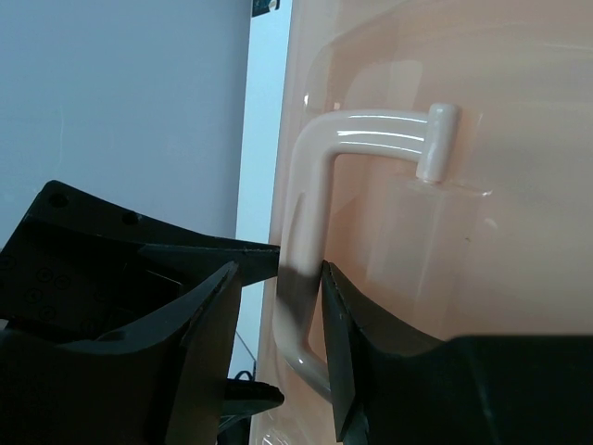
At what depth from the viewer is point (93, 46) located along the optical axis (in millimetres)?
592

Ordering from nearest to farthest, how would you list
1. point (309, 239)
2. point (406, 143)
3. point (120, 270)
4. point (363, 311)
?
point (363, 311) < point (406, 143) < point (309, 239) < point (120, 270)

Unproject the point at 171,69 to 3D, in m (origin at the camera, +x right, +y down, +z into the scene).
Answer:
(-0.231, -0.292, 0.665)

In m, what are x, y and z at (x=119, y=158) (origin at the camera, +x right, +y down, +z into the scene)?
(-0.330, -0.129, 0.672)

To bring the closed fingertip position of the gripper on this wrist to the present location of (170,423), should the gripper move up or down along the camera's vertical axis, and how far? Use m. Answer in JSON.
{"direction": "down", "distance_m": 0.021}

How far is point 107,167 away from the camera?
0.666 m

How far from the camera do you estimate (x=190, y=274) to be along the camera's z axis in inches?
7.25

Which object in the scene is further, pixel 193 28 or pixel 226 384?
pixel 193 28

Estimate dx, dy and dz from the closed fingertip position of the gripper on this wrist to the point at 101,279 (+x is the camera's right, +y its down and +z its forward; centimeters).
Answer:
(-9.1, 0.9, 3.0)

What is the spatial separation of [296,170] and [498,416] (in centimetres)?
12.1

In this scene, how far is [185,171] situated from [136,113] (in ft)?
0.468

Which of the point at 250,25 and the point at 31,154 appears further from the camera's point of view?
the point at 250,25

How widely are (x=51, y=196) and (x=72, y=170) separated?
21.82 inches

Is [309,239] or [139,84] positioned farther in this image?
[139,84]

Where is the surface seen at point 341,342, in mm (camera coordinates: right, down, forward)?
(11, 28, 89)

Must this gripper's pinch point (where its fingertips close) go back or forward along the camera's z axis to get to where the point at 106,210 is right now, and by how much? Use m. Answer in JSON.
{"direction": "forward", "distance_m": 0.027}

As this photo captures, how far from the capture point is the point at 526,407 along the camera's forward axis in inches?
1.18

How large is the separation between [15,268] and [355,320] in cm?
15.8

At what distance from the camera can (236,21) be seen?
2.269 ft

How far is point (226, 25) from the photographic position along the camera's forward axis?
685mm

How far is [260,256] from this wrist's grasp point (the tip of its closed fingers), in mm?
18

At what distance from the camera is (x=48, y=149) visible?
0.610 metres

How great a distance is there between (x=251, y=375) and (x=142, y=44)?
2.213 ft

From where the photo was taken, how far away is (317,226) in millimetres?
144

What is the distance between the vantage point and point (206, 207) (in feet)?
2.605

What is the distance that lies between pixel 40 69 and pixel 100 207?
0.554 m

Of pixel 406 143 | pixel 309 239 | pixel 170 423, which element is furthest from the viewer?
pixel 309 239
